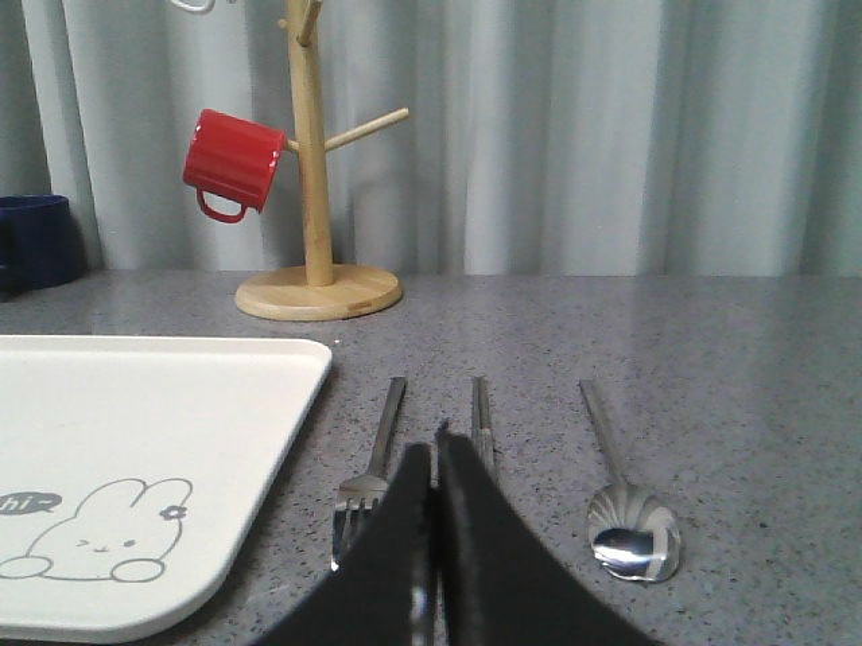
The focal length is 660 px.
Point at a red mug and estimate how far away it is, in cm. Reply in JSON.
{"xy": [232, 160], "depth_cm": 52.5}
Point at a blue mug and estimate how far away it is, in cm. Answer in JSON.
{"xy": [43, 255], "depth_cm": 64.1}
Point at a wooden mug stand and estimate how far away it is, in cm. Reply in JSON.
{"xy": [321, 290], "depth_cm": 59.2}
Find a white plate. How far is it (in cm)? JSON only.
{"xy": [144, 447], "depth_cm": 35.4}
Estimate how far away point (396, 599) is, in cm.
6.9
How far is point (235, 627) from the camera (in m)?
0.238
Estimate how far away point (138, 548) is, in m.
0.276
